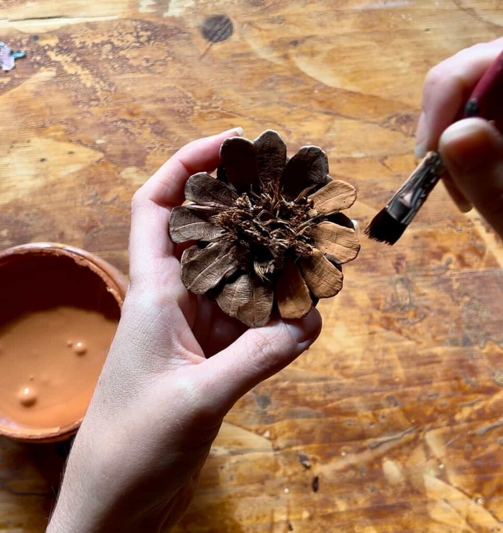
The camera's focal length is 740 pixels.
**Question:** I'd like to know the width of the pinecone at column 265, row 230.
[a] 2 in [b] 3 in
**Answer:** [b]

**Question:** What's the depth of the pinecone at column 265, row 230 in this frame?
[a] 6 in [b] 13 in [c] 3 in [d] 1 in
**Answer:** [b]

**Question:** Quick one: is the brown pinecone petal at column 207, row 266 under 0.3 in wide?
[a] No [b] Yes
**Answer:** [a]

